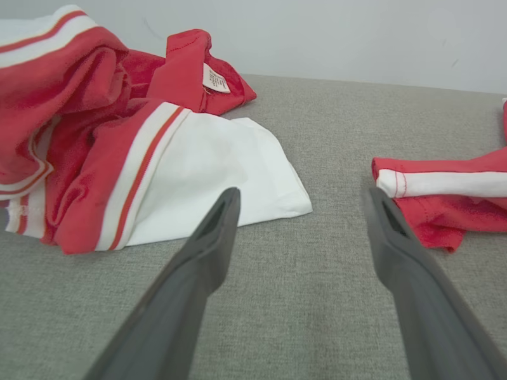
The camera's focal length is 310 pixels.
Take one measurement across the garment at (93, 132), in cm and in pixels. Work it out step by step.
Real size ~ 13.6 cm
Opposite edges: (73, 5), (112, 248)
Size in the image = sqrt((112 - 73)**2 + (248 - 5)**2) = 246 px
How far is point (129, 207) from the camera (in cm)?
17.6
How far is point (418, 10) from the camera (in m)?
0.536
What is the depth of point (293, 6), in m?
0.536
